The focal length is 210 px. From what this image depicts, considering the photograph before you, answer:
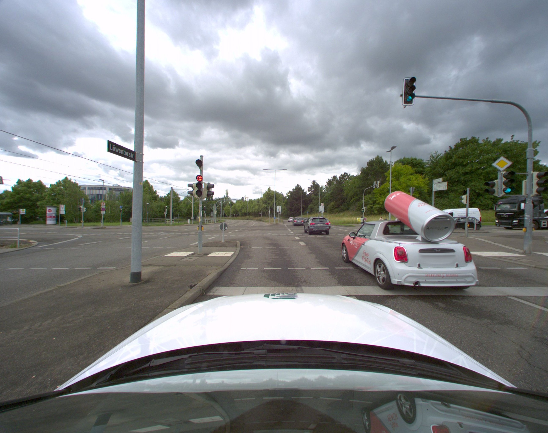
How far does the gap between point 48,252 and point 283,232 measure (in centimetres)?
1544

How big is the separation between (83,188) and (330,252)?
92.1 metres

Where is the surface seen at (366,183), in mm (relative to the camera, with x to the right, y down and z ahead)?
(23190, -8290, 53664)

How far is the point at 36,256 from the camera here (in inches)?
326

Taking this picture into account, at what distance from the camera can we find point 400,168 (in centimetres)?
4643

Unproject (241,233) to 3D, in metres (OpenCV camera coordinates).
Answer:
(-3.26, 1.65, 18.44)

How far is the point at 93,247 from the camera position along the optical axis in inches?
421

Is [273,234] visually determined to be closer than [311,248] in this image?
No

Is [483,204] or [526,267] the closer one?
[526,267]

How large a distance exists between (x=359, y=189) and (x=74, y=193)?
66.4m

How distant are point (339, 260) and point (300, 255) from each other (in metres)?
1.50

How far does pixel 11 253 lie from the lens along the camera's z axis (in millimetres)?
8966

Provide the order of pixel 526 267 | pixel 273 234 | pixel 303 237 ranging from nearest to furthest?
pixel 526 267 → pixel 303 237 → pixel 273 234

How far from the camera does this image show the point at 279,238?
1399 cm

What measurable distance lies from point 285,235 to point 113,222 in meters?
50.0

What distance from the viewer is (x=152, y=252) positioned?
28.8ft

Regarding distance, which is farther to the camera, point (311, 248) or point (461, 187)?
point (461, 187)

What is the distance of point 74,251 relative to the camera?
943 centimetres

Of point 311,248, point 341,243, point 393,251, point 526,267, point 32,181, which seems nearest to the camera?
point 393,251

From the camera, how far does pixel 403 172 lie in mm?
46551

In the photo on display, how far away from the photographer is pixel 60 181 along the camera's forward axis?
54129 millimetres

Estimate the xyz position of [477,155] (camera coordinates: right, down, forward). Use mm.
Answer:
(39962, -11842, 40992)

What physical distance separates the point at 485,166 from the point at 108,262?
5976 cm
